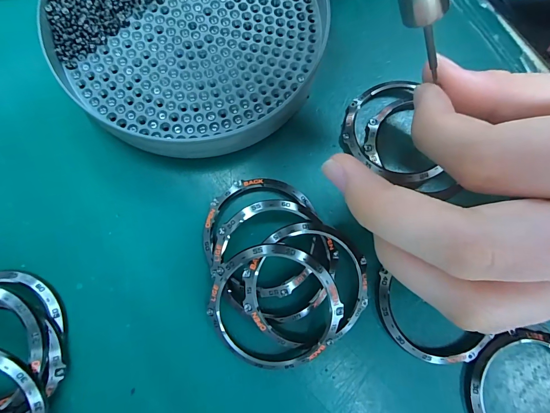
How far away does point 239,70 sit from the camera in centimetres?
13.7

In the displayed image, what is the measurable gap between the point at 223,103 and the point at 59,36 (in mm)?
72

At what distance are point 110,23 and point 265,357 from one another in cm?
15.0

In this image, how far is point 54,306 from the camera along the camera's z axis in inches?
4.69

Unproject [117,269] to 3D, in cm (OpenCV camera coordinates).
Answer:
(-6.5, 2.6, 13.0)

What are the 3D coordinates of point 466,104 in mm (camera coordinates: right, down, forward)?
(66, -35, 110)

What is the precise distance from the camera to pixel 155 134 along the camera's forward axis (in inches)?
5.07

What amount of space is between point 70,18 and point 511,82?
0.551 feet

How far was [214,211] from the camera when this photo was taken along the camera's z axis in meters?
0.128

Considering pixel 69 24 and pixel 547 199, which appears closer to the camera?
pixel 547 199

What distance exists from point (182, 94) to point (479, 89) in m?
0.111

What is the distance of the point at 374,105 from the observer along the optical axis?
14.5 cm

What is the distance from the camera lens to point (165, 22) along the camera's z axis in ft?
0.456

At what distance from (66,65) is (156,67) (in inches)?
1.43

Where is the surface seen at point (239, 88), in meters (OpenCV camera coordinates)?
(-0.015, -0.050, 0.135)

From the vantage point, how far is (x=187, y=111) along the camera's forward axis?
0.432ft

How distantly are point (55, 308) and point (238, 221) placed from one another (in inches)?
2.97

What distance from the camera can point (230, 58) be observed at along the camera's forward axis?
0.137 m

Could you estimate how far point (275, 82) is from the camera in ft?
0.447

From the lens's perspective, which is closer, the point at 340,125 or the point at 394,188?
the point at 394,188

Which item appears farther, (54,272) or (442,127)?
(54,272)
